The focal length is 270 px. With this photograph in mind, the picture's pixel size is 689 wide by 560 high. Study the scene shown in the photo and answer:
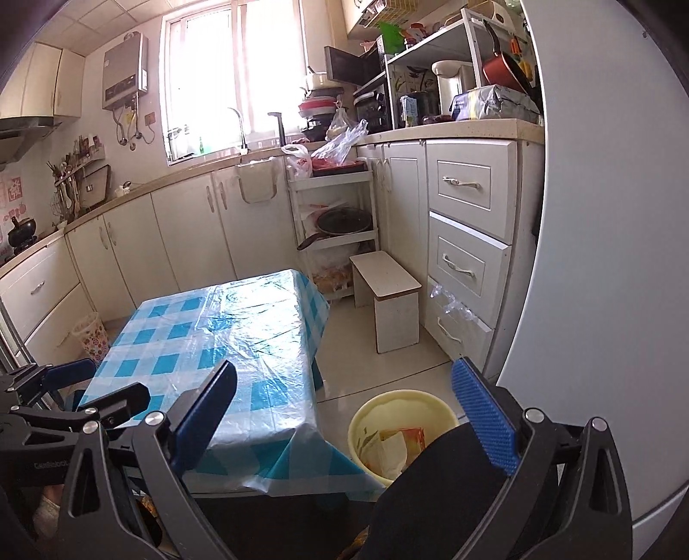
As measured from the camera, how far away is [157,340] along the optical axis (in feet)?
1.541

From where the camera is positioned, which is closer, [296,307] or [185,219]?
[296,307]

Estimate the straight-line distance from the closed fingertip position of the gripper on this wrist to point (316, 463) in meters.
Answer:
0.228

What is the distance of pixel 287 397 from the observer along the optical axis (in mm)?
328

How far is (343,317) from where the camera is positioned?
1.212 meters

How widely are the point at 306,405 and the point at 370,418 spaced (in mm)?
260

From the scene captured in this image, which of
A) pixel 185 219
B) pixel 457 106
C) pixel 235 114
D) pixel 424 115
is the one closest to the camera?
pixel 457 106

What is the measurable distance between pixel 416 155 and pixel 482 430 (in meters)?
0.811

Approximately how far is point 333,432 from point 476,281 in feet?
1.906

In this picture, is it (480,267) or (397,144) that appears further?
(397,144)

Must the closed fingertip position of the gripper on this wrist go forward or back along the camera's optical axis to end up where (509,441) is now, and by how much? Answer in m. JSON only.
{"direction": "back", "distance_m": 0.069}

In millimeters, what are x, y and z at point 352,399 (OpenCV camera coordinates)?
(25, 358, 807)

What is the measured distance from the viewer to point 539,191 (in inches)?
16.33

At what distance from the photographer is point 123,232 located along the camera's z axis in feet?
3.459

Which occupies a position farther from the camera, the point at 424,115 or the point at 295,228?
the point at 295,228

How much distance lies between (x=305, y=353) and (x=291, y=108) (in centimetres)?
173.9

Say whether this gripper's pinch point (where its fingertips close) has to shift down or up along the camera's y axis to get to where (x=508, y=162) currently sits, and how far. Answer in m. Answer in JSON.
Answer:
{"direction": "up", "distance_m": 0.276}

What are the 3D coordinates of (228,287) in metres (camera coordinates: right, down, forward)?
(-0.307, -0.002, 0.648)

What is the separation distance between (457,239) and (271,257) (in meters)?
0.997

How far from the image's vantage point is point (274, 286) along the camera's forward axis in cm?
62.5

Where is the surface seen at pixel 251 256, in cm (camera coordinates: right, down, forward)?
(-49.3, -17.1, 133.2)

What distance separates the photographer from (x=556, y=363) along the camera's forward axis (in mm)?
256

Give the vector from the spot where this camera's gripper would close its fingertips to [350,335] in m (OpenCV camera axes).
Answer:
(0.020, 0.159, 0.969)

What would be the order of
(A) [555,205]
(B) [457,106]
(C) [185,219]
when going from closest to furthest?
(A) [555,205], (B) [457,106], (C) [185,219]

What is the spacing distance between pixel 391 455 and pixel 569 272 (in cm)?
49.6

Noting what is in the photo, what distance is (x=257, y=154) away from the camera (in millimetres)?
1099

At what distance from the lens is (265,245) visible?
1.326 m
